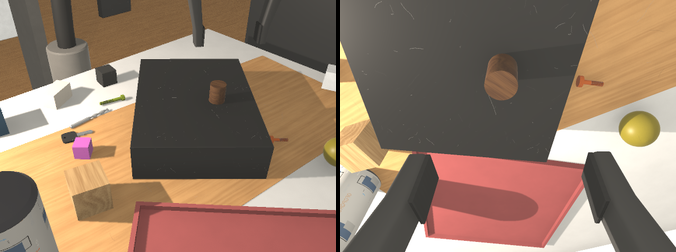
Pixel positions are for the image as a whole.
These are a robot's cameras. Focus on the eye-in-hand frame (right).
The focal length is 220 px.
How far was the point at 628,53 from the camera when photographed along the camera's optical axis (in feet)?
0.72

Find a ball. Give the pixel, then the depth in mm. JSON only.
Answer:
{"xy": [638, 128], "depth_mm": 239}

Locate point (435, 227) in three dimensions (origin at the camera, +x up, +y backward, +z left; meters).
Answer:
(-0.210, -0.464, 0.150)

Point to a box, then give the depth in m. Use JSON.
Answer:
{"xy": [446, 66], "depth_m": 0.173}

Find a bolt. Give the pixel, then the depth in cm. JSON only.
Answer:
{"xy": [587, 82], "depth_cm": 23.3}

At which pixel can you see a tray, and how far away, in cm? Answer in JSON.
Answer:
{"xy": [500, 199], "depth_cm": 38.9}

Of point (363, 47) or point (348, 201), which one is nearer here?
point (363, 47)

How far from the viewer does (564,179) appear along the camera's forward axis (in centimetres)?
34.9

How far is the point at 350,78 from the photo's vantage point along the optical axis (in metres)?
0.24

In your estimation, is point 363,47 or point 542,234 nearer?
point 363,47

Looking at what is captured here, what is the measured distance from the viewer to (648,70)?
23.2cm

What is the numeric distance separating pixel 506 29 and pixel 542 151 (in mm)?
127

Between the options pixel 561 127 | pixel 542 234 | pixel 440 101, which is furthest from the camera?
pixel 542 234

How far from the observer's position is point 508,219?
436mm

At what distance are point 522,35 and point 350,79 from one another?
8.01 inches

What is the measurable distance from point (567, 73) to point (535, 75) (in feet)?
0.08

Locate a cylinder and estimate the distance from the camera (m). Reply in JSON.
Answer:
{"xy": [501, 77], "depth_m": 0.148}

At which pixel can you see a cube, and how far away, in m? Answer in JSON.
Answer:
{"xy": [360, 147], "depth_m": 0.256}

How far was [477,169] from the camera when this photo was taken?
0.34 m

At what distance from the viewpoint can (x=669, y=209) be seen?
0.41 metres

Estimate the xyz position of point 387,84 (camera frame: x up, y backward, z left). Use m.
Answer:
(0.034, -0.185, 0.099)

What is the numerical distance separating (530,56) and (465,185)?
0.858 feet

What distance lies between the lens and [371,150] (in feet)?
0.88
